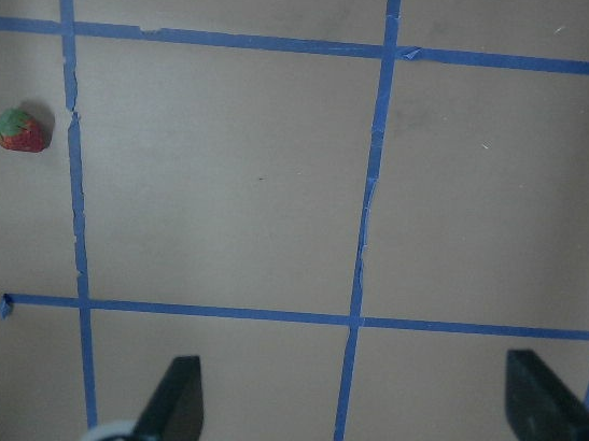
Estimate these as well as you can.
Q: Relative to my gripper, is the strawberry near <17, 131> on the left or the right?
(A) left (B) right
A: (A)
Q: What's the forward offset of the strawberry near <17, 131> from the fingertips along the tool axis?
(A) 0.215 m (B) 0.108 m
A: (A)
